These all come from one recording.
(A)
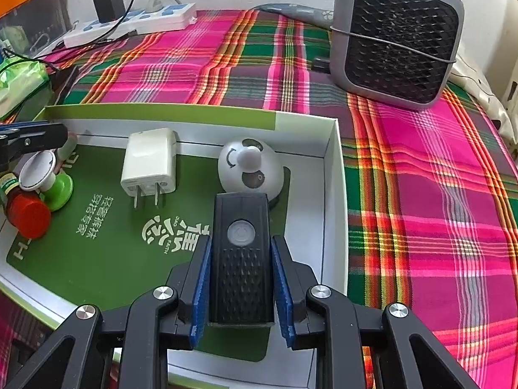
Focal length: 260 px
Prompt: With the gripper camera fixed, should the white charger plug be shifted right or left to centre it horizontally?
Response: Right.

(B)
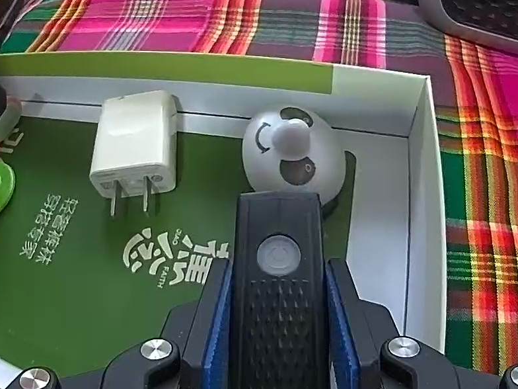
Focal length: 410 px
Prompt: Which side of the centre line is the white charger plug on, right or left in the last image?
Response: Left.

